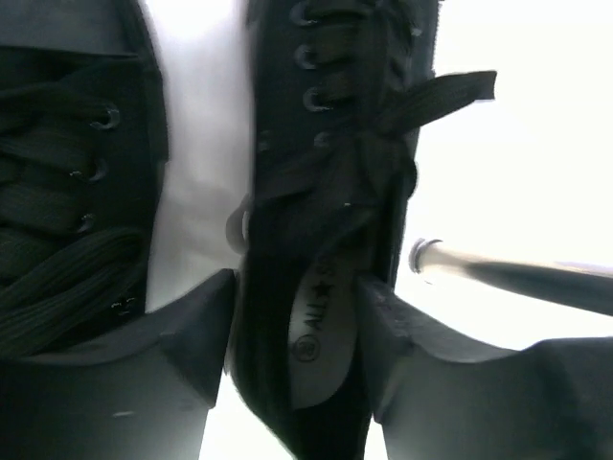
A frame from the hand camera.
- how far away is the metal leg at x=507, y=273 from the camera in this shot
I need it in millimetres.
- It's roughly 160 mm from the lens.
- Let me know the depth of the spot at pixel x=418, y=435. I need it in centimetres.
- Somewhere near 8.3 cm.
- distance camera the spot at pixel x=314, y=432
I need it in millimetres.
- I'd estimate 146 mm.
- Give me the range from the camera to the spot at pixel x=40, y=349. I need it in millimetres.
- Maybe 85 mm.
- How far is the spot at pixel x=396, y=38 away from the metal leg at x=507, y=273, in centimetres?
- It's about 10.6 cm.
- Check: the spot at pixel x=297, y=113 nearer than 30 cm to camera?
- Yep.
